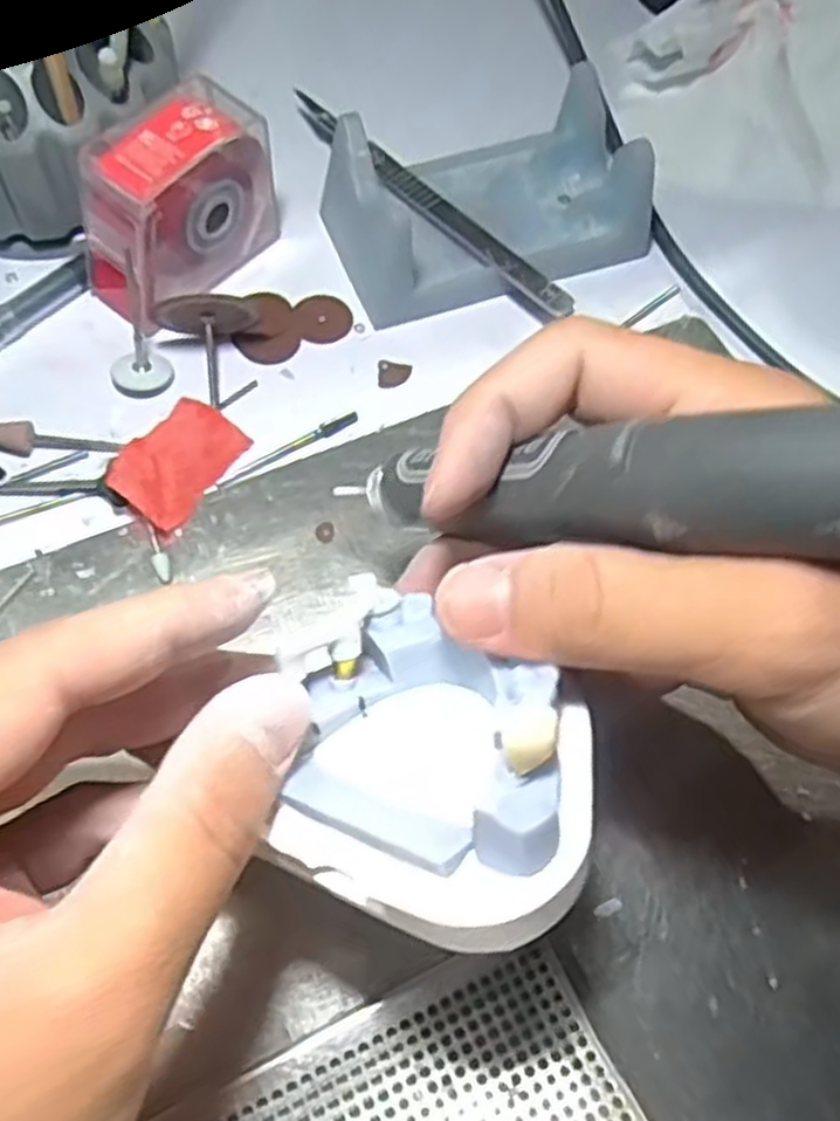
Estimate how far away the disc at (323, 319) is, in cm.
30.9
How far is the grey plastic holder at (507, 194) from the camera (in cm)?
31.2
